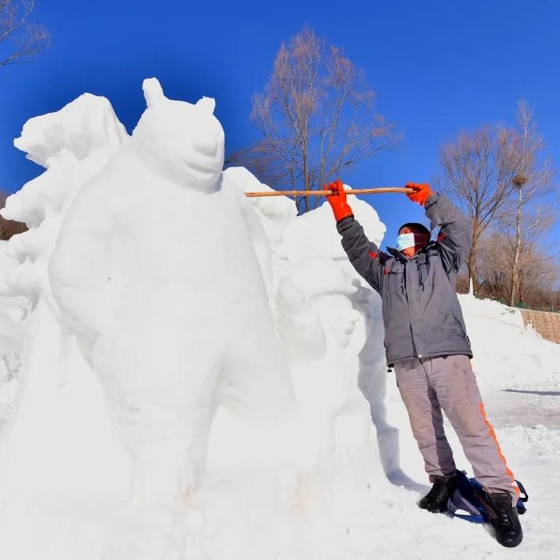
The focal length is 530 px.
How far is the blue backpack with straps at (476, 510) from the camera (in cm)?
240.4
